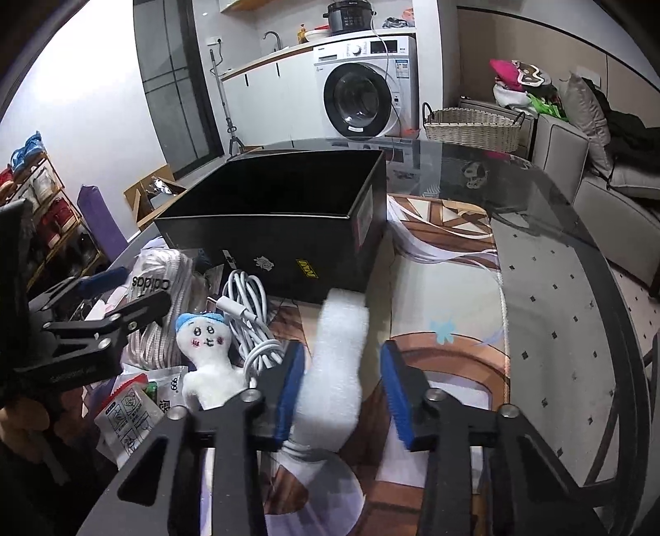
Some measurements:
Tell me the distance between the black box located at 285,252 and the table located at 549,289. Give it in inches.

Roughly 37.0 in.

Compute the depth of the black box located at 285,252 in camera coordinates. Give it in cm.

It's about 15.5 cm away.

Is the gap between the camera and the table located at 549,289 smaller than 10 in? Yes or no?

No

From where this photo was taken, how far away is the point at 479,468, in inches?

About 3.6 in.

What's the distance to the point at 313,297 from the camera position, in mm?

180 mm, roughly.

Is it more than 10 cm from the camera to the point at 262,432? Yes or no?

No

